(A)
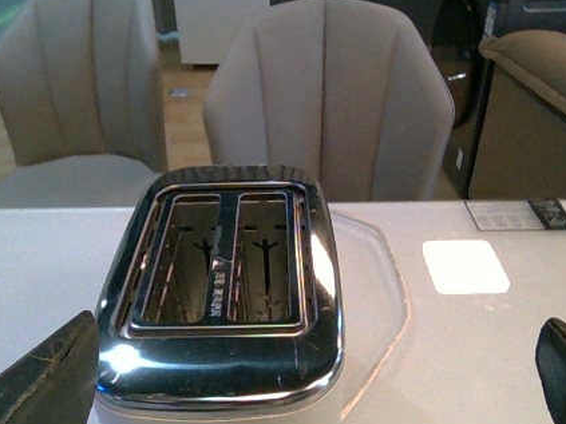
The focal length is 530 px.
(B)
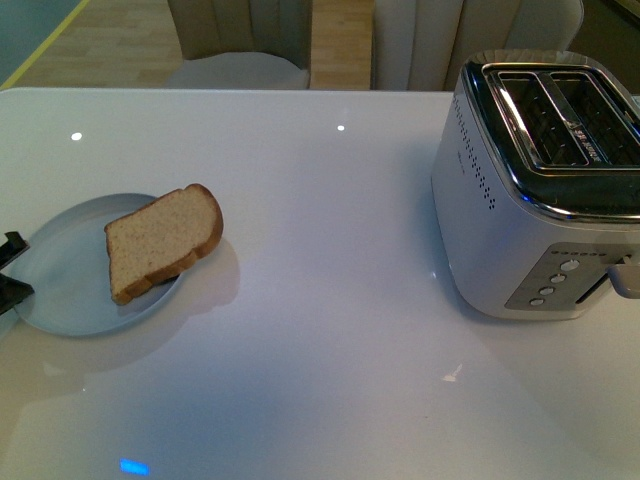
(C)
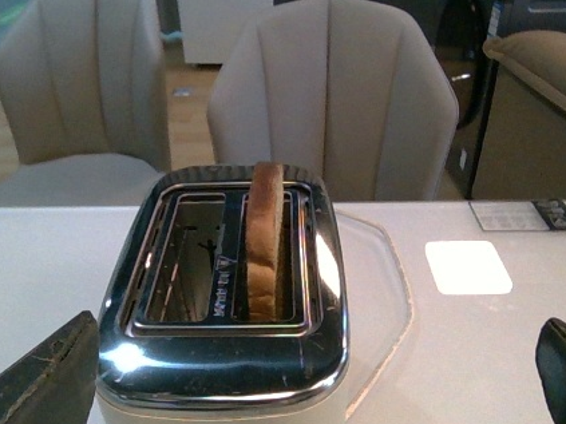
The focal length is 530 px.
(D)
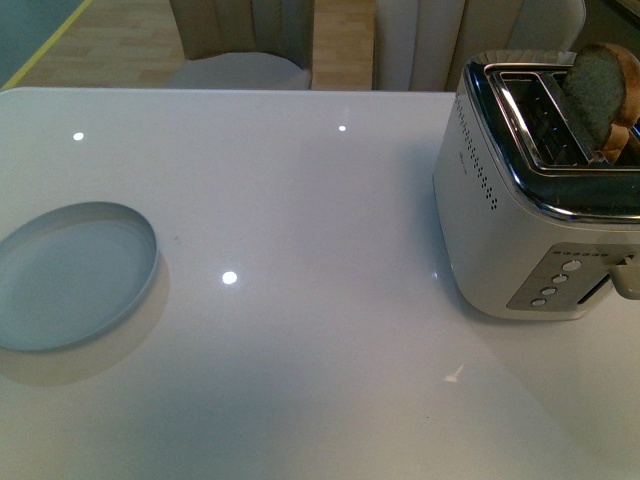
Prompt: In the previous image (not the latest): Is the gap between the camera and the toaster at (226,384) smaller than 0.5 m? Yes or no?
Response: Yes

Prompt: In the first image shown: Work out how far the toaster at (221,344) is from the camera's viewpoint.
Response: 0.294 m

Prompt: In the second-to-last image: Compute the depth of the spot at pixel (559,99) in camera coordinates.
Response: 1.386 m

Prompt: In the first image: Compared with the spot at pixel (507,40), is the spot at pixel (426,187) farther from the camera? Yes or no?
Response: No

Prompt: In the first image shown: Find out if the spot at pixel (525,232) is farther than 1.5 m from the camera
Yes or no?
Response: No

